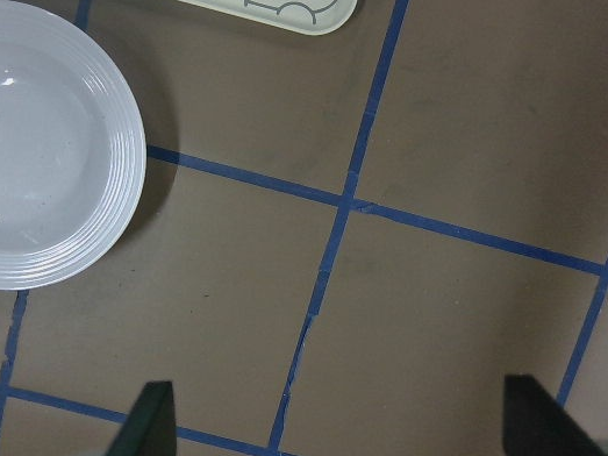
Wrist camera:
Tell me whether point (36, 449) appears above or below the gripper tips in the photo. Below
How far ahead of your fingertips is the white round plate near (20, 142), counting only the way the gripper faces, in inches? Approx. 11.4 inches
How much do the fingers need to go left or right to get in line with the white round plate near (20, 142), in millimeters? Left 238 millimeters
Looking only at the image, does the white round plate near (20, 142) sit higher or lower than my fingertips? Higher
